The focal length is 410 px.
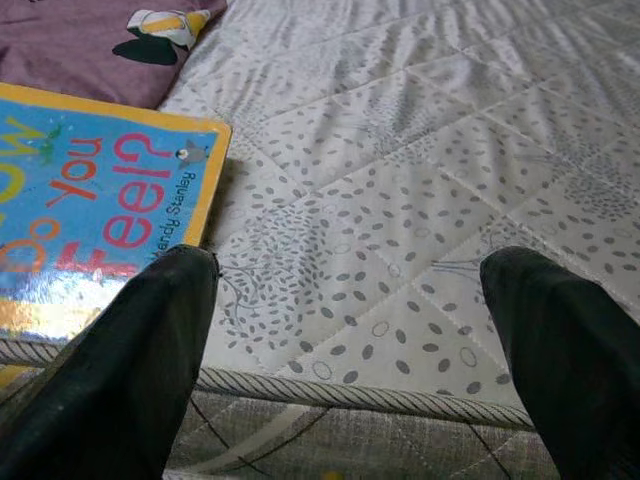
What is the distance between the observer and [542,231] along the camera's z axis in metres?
0.284

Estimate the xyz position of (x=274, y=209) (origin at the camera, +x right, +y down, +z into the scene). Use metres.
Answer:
(-0.031, -0.019, 0.283)

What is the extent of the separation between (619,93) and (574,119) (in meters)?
0.090

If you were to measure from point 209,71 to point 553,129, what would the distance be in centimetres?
33.0

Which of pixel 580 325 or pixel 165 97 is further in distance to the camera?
pixel 165 97

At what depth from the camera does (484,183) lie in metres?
0.314

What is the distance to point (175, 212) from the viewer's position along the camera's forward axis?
0.250m

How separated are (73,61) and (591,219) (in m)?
0.430

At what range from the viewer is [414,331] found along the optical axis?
22.7 cm

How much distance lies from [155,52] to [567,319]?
41.2 cm

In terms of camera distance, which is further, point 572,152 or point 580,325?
point 572,152

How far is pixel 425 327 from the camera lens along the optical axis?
229 millimetres

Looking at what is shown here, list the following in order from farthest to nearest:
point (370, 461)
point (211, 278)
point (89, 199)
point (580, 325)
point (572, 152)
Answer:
point (572, 152)
point (89, 199)
point (370, 461)
point (211, 278)
point (580, 325)

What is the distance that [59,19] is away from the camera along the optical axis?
40.1 centimetres

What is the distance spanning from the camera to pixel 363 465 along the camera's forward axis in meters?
0.205

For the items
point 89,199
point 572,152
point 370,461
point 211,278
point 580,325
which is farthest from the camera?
point 572,152

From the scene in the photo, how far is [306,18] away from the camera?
49.8 cm

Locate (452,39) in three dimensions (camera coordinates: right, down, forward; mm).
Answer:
(158, -235, 485)

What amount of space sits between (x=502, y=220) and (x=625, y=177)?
0.431 ft

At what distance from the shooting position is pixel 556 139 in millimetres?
360

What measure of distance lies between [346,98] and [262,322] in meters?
0.243

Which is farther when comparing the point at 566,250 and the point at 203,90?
the point at 203,90

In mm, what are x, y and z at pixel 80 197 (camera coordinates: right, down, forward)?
(-145, -24, 246)
